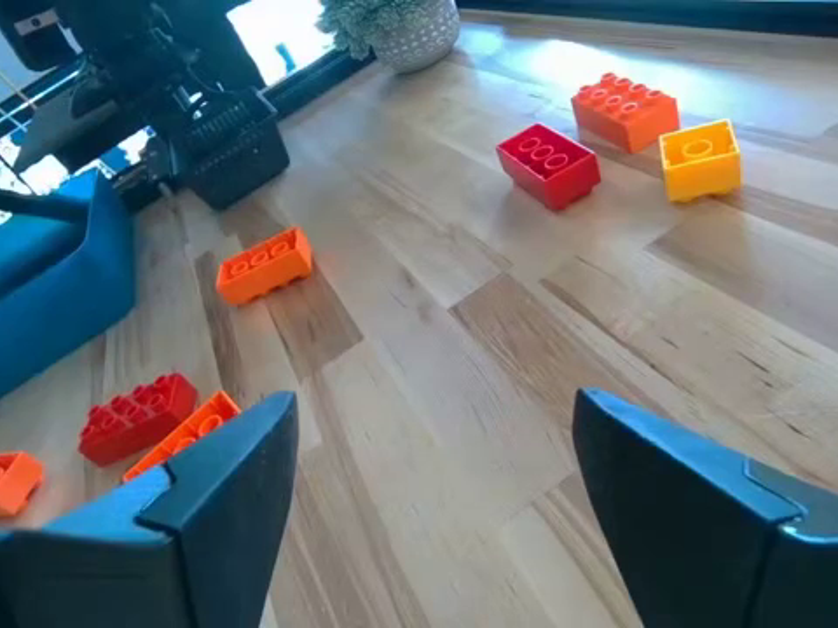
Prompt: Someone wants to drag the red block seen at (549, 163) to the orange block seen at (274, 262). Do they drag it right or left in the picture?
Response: left

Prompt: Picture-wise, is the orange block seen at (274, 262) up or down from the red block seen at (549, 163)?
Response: down

